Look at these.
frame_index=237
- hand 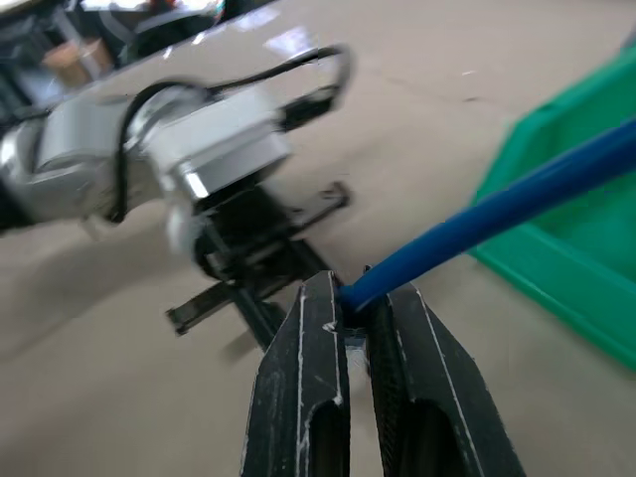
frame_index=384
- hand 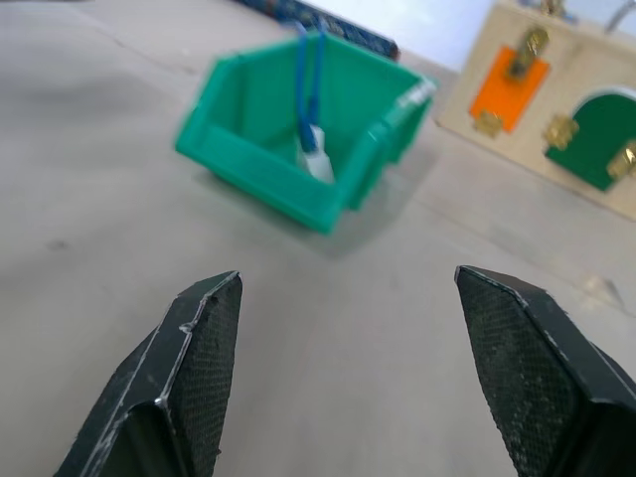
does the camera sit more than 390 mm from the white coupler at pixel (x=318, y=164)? No
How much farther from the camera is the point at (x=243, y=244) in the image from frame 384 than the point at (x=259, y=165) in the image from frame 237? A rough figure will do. 60 mm
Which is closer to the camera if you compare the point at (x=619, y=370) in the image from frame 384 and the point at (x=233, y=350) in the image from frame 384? The point at (x=619, y=370) in the image from frame 384
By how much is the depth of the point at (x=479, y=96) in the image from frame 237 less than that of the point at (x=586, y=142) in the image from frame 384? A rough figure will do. 47 mm
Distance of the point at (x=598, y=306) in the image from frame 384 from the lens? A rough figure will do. 265 mm
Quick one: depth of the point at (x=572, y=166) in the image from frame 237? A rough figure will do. 53 mm
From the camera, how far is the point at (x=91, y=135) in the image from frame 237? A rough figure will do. 219 mm
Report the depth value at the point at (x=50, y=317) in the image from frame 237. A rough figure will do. 260 mm
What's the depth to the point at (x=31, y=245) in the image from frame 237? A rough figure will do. 321 mm
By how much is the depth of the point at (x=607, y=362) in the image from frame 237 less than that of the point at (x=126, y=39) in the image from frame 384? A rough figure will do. 235 mm
